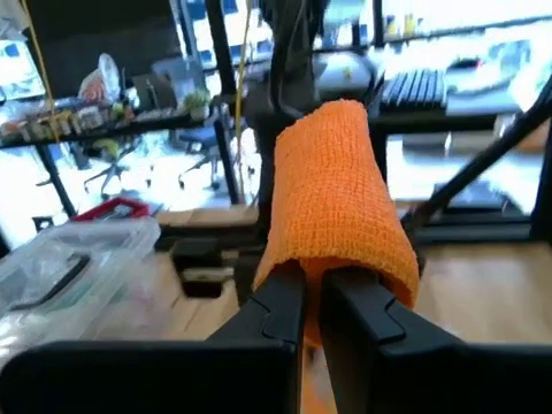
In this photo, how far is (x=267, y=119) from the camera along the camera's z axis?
0.286 metres

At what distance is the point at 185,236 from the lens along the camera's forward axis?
762 millimetres

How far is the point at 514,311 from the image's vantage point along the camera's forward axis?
472 mm

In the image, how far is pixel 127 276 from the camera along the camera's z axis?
43.6 centimetres

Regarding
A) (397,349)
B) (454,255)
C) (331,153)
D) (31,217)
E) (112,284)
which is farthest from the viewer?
(31,217)

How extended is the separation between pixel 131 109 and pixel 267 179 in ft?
7.033

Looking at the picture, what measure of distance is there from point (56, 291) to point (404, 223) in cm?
50.2

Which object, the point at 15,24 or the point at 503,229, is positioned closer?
the point at 503,229

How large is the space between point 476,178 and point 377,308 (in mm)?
568

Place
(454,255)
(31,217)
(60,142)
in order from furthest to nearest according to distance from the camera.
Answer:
(31,217) > (60,142) > (454,255)

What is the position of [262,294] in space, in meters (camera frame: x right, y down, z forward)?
(-0.003, 0.018, 0.077)

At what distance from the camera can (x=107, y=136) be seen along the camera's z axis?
81.91 inches

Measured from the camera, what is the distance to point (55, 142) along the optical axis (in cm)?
213.5

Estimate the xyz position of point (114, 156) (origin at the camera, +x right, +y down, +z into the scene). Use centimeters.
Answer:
(-148.8, -46.0, 339.4)

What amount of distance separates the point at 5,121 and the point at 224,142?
54.73 inches

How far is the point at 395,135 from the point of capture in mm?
904

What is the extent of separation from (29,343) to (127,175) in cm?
338.9

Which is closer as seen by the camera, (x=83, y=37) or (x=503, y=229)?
(x=503, y=229)

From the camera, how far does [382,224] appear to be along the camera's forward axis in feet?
0.324

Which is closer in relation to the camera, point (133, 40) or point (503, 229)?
point (503, 229)

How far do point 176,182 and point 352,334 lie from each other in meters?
3.467

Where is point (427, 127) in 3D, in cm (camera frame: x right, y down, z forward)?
(34.9, -18.5, 86.5)

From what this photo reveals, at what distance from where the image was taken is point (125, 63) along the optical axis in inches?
128.62
